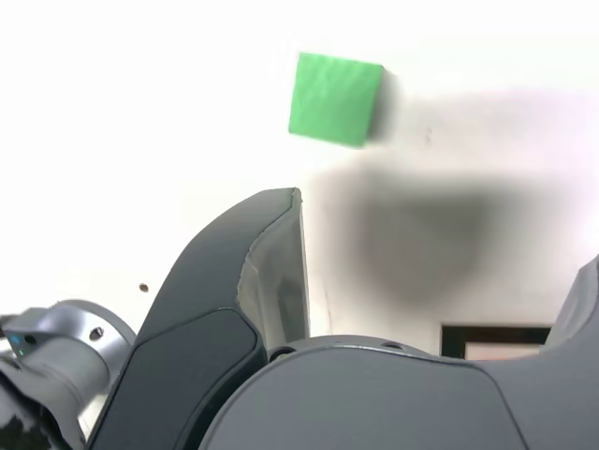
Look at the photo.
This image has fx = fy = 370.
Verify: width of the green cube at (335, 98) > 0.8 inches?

Yes.

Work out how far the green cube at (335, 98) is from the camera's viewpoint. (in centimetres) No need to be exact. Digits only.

17

